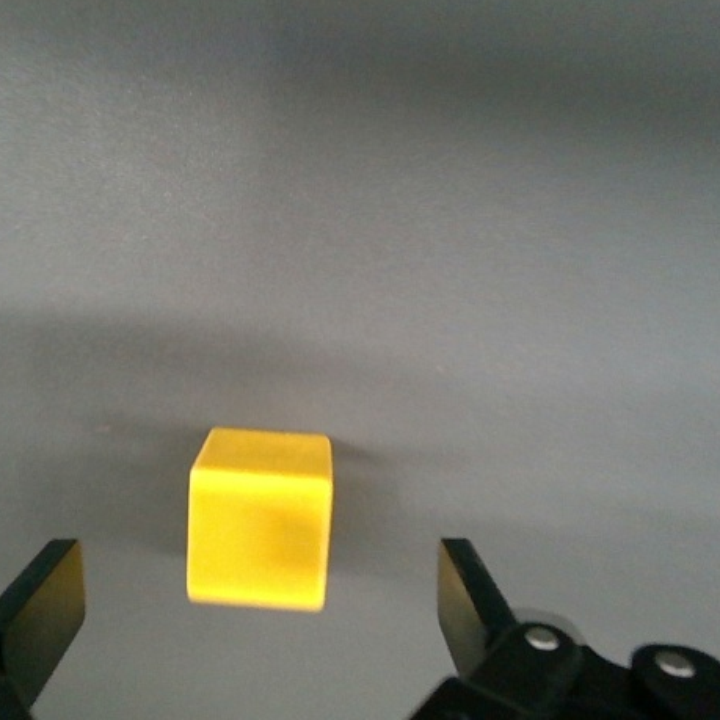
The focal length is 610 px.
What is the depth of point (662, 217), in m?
0.240
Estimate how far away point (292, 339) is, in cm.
25.2
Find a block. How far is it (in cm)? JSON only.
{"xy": [261, 485], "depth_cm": 20.8}
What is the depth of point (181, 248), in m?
0.248
